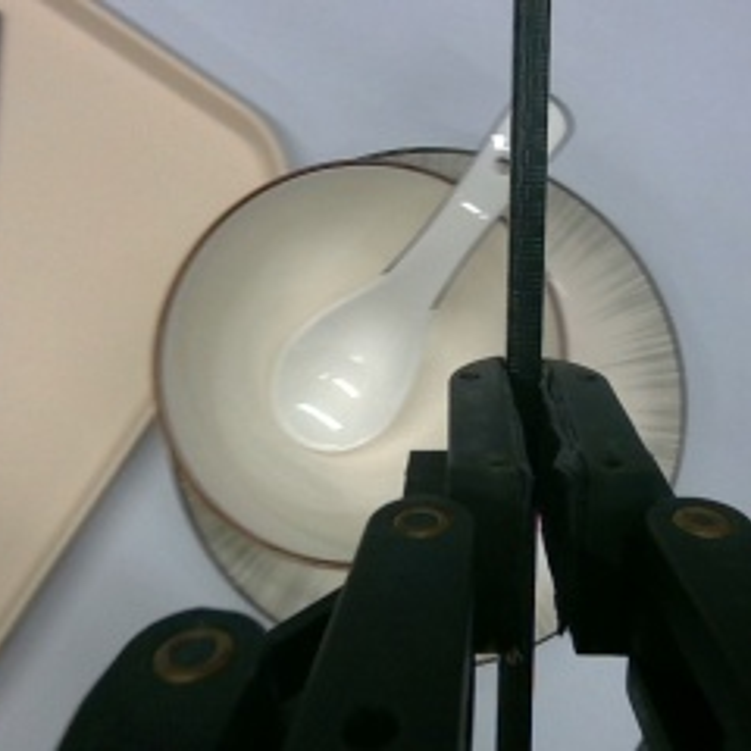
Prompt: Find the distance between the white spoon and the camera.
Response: ~9.0 in

